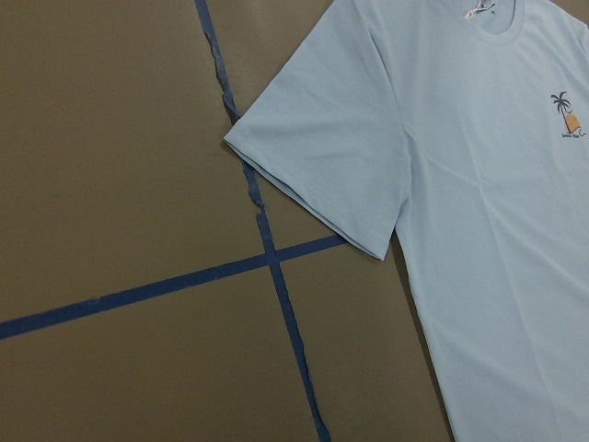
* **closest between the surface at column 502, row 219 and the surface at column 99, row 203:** surface at column 99, row 203
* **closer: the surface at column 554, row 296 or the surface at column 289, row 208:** surface at column 289, row 208
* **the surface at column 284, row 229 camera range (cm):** 36.3
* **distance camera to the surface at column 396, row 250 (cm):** 41.0
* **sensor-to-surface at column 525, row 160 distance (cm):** 52.8
